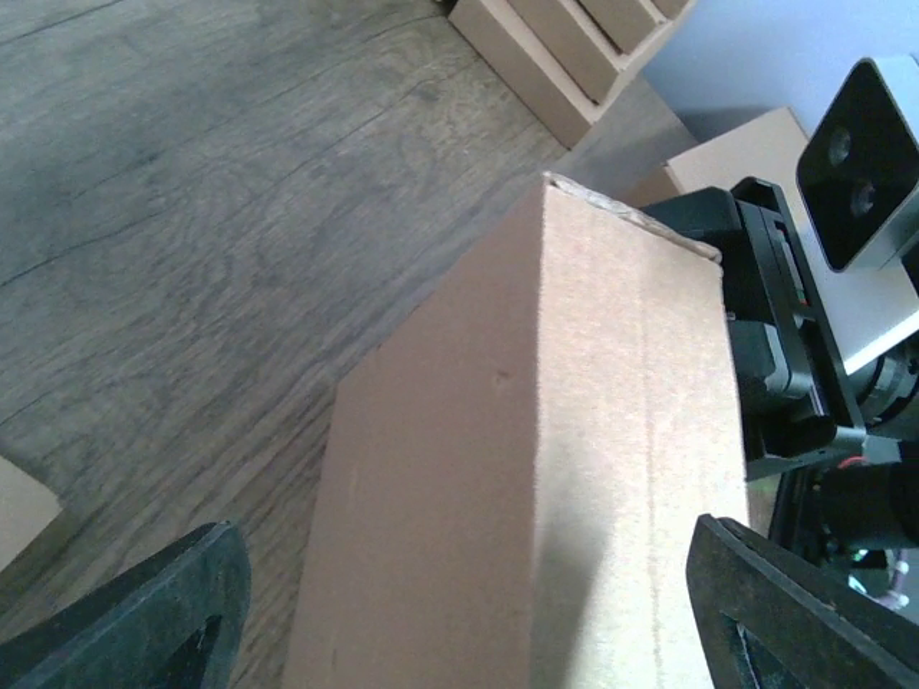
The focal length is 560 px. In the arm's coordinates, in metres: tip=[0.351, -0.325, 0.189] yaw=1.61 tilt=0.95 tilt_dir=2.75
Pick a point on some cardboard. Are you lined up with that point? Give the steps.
Cardboard: at (573, 402)
Where the gripper would land if lowered vertically: (257, 575)
Error right in the image ≈ 0.024 m
Error up in the image ≈ 0.030 m
Image right, in the arm's axes = (cos(yaw), sin(yaw)) = (cos(1.61), sin(1.61)) = (-0.039, 0.999)
Image up, in the arm's axes = (-sin(yaw), cos(yaw)) = (-0.999, -0.039)
Move = error right × image right + error up × image up = 0.024 × (-0.039, 0.999) + 0.030 × (-0.999, -0.039) = (-0.031, 0.023) m
Target = tip + move = (0.351, -0.325) + (-0.031, 0.023) = (0.320, -0.302) m
Length of the move = √((-0.031)² + 0.023²) = 0.039 m
Lined up (within 0.02 m)? 0.039 ≥ 0.02, so no
